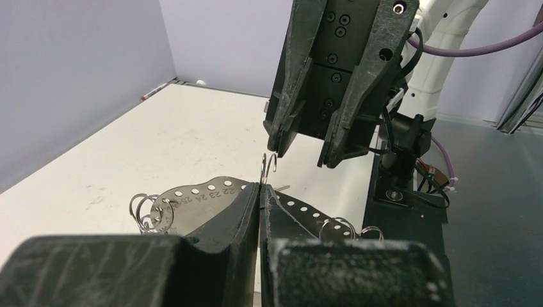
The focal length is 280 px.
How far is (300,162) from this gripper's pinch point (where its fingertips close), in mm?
475

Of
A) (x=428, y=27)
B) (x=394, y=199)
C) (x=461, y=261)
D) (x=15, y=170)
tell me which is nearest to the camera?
(x=428, y=27)

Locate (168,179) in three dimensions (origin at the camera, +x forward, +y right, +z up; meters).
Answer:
(0.589, -0.217, -0.048)

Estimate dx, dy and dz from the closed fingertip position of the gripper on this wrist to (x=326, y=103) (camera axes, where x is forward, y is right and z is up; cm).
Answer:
(4.6, 4.5, 5.5)

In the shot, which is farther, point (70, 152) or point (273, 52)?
point (273, 52)

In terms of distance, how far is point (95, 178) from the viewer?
59.9 centimetres

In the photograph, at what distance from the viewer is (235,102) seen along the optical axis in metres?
0.852

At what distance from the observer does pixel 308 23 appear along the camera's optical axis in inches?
6.70

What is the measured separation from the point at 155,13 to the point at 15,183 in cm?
62.4

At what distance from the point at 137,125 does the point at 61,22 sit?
0.934 ft

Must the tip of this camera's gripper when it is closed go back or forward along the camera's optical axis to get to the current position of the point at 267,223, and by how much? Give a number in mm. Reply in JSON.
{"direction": "back", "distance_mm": 59}

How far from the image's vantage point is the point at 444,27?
1.245 feet

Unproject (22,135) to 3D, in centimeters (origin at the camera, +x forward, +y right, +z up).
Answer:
(61.6, -55.8, 4.9)

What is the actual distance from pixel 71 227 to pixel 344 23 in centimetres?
55.9

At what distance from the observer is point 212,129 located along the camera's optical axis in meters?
0.734

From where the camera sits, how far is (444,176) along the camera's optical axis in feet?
1.882

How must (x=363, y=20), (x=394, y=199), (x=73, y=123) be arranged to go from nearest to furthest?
(x=363, y=20) → (x=394, y=199) → (x=73, y=123)

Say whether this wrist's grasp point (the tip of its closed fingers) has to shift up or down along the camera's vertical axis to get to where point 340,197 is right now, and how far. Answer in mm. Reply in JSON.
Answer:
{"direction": "down", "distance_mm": 62}

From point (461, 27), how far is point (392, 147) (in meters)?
0.220

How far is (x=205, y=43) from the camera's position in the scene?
0.917 meters

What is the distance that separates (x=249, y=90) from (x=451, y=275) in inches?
30.19

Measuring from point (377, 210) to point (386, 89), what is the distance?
14.77 inches

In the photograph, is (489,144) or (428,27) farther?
(489,144)

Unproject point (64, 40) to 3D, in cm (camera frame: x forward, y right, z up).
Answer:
(65.1, -48.8, 27.7)

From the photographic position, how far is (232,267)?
6.3 cm

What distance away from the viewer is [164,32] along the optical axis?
3.069 feet

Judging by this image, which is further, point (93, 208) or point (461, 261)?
point (93, 208)
